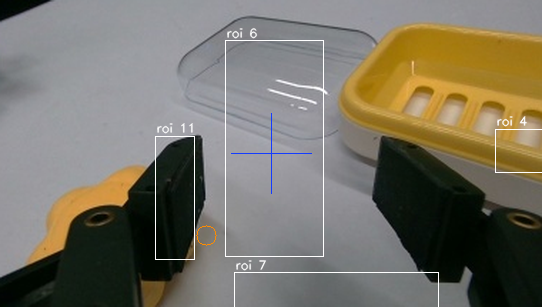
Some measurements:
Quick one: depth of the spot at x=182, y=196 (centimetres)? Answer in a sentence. It's 8 centimeters away.
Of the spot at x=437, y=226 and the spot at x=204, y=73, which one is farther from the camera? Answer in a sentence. It's the spot at x=204, y=73.
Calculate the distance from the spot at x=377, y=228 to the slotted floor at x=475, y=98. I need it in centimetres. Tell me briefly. Best guess: 10 centimeters.
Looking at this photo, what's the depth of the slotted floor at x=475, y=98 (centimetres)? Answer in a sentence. It's 17 centimeters away.
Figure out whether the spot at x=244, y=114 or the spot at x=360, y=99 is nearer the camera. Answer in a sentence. The spot at x=360, y=99 is the nearer one.
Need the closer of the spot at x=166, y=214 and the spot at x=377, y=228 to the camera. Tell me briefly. Looks like the spot at x=166, y=214.
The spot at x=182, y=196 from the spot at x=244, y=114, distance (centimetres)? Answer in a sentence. The distance is about 13 centimeters.
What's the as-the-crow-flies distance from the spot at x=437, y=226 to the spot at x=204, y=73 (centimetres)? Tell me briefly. Close to 22 centimeters.
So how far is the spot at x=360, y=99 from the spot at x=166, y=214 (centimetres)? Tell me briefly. ~11 centimeters
